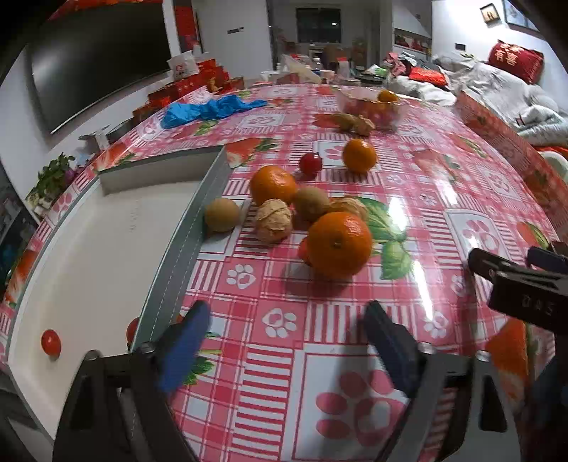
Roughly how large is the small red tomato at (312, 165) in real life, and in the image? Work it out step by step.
True size: about 2.1 cm
Edge pixels: (302, 155), (318, 171)
Apparent size = sqrt((318 - 302)^2 + (171 - 155)^2) = 23 px
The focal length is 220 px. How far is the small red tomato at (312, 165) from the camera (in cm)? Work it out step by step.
Depth = focal length * true size / apparent size = 220 * 2.1 / 23 = 20.1 cm
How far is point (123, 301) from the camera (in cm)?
12.8
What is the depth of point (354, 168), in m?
0.198
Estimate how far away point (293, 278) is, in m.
0.138
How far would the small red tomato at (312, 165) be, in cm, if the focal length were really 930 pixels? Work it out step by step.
Depth = focal length * true size / apparent size = 930 * 2.1 / 23 = 84.9 cm
